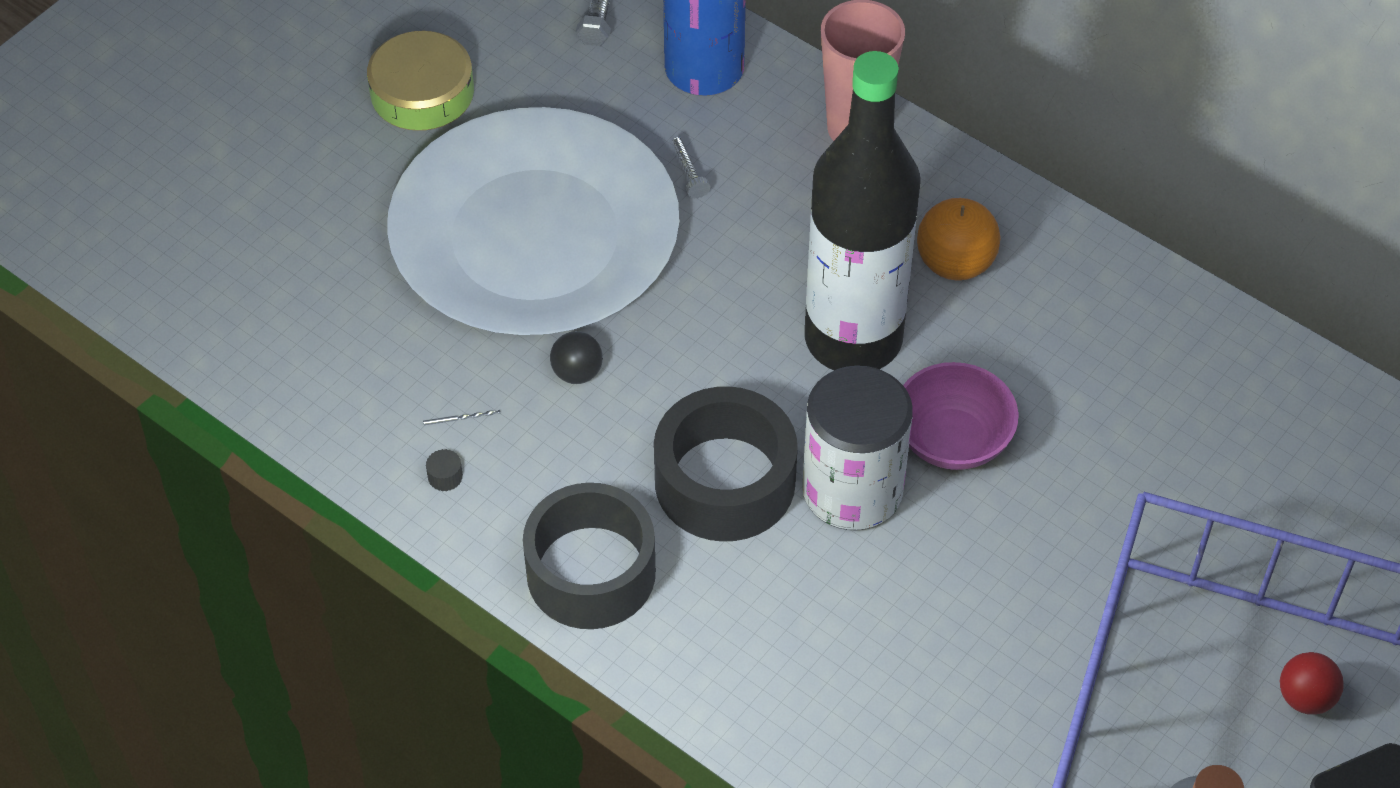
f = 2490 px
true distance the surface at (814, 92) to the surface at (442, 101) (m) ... 0.31
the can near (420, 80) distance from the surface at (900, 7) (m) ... 0.55
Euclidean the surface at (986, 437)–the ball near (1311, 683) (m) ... 0.30
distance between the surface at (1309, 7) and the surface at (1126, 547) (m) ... 0.57
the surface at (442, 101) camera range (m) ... 2.01
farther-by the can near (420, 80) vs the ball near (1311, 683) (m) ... 0.32
